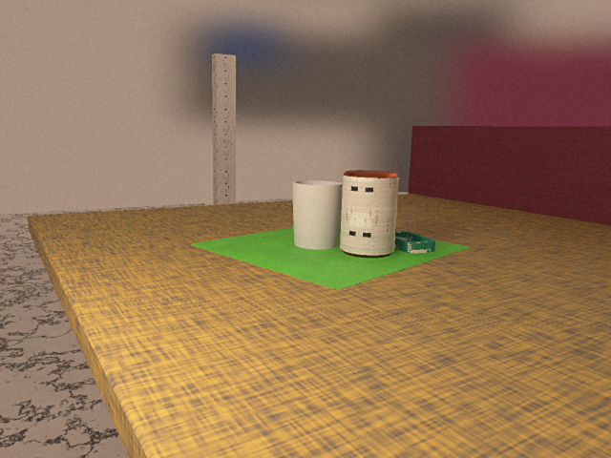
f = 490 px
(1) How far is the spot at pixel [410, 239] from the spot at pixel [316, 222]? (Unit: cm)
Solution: 15 centimetres.
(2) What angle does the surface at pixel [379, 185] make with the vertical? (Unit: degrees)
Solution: 0°.
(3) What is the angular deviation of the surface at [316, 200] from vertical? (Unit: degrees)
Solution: 2°.
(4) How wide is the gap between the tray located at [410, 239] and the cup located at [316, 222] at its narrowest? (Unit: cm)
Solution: 7 centimetres.
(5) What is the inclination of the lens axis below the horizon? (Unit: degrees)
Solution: 11°.
